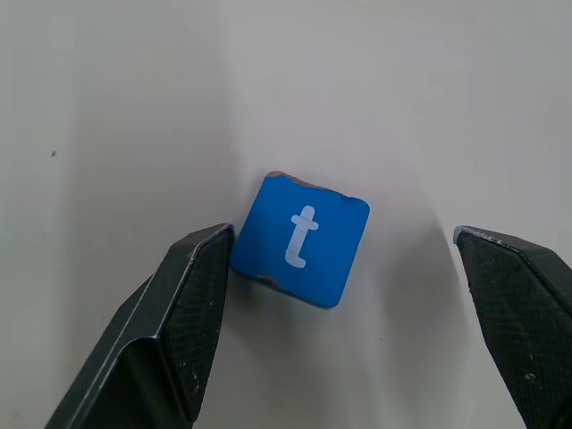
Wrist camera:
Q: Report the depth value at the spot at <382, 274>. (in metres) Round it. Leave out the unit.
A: 0.10
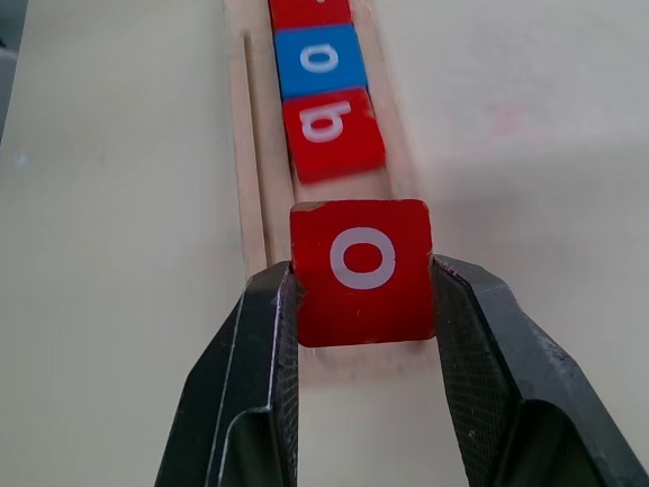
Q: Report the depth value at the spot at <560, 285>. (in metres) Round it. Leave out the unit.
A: 0.14
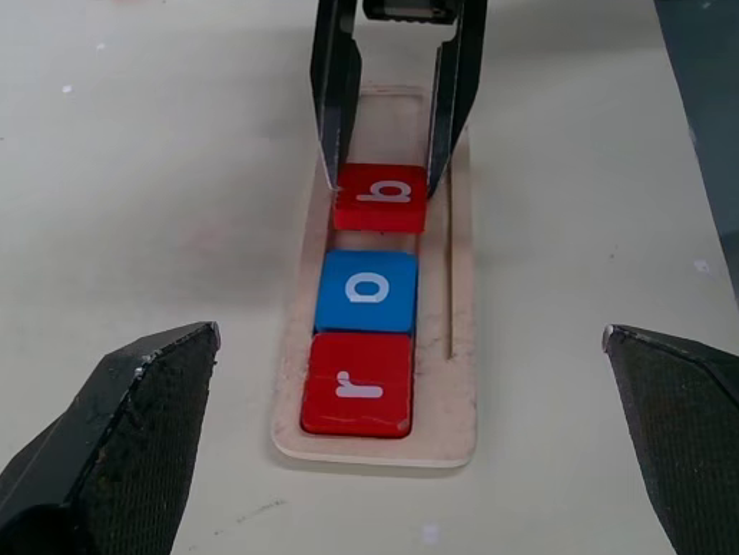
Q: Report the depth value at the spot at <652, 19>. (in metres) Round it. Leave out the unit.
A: 0.28
